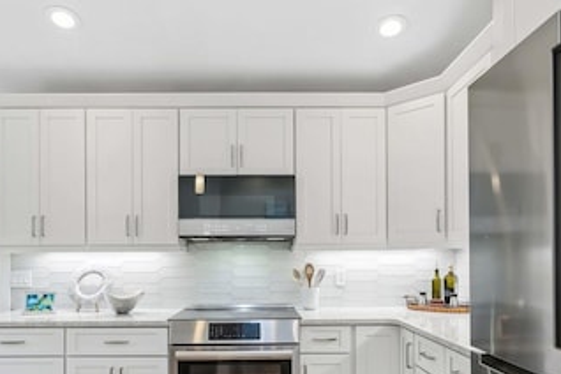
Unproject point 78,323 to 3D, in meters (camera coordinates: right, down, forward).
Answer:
(-1.21, 0.82, 2.92)

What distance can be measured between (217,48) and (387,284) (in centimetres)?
198

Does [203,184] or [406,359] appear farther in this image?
[203,184]

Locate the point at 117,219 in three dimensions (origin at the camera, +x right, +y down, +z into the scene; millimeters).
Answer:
(-1084, 227, 3347)

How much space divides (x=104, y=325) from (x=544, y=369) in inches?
98.1

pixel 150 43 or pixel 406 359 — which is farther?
pixel 150 43

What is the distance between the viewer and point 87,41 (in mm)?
3297

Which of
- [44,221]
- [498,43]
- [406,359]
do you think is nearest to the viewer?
[498,43]

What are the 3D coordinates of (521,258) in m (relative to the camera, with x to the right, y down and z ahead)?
(0.57, 0.17, 1.21)

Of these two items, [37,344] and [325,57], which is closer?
[37,344]

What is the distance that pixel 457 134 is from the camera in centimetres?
304

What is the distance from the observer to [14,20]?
3.15 meters

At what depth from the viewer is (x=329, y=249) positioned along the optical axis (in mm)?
3415

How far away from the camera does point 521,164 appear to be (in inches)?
48.7

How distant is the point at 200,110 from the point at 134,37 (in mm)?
580

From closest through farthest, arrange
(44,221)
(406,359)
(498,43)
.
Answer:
(498,43) → (406,359) → (44,221)

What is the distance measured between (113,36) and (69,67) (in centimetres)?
47

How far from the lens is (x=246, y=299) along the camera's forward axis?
3586mm

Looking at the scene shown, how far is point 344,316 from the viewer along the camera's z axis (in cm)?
309

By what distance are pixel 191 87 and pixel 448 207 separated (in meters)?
1.95

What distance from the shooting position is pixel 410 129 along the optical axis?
133 inches

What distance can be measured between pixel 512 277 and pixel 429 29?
2343 mm

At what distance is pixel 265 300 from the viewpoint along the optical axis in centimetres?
359
